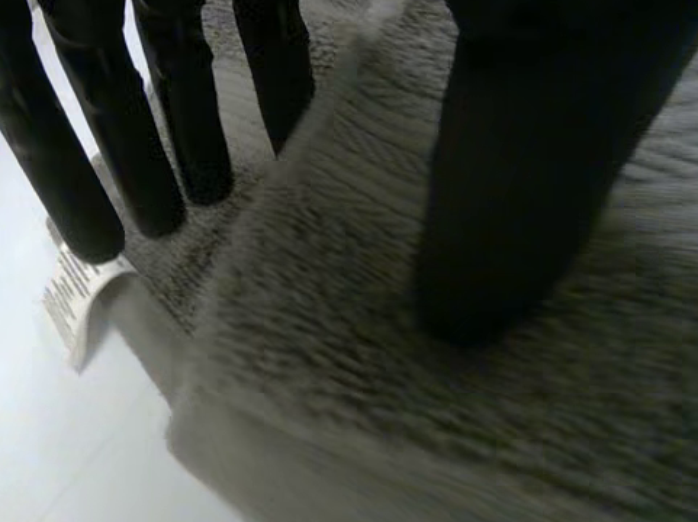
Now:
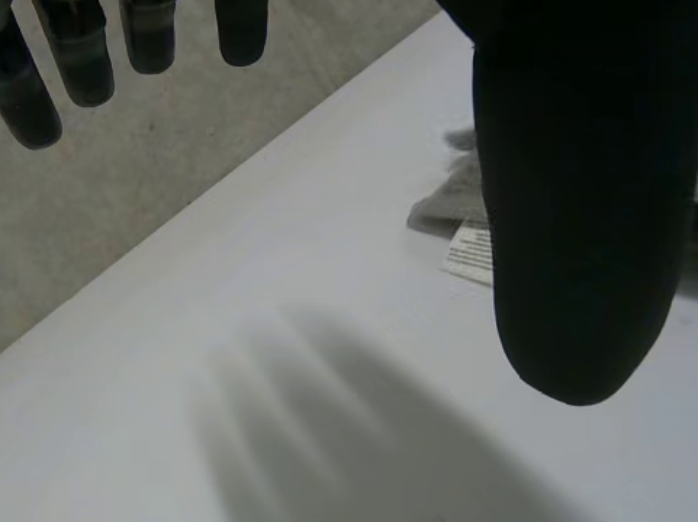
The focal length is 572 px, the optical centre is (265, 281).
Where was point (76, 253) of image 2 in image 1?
out of view
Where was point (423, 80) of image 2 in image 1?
out of view
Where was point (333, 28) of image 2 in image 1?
out of view
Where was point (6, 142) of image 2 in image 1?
out of view
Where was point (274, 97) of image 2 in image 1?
out of view
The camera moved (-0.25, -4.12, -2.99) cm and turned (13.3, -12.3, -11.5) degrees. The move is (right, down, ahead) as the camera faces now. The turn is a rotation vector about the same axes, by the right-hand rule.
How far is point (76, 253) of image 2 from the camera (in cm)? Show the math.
Same point in image 1: out of view, so can't triangulate
Depth by eye ≈ 67.7 cm
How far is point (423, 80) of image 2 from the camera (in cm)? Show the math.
Same point in image 1: out of view, so can't triangulate
Depth by eye ≈ 52.8 cm
